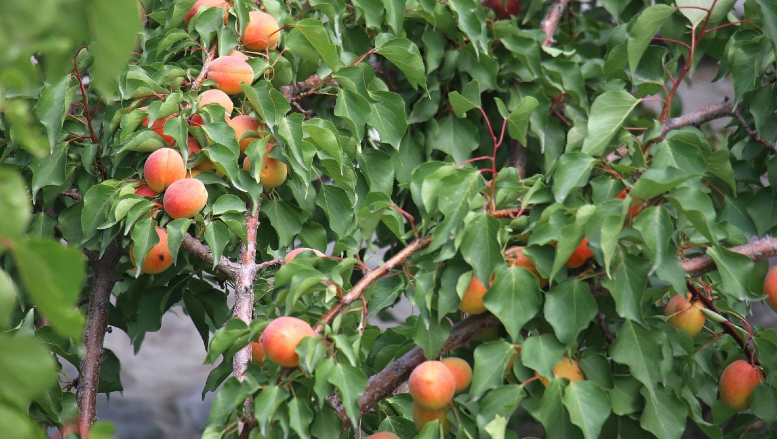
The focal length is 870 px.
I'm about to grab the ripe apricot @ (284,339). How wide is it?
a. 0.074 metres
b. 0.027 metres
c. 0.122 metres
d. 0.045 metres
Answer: d.
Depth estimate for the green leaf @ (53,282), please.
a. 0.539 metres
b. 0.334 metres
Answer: a.
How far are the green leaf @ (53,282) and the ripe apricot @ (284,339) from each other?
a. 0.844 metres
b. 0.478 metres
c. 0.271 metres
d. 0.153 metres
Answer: c.
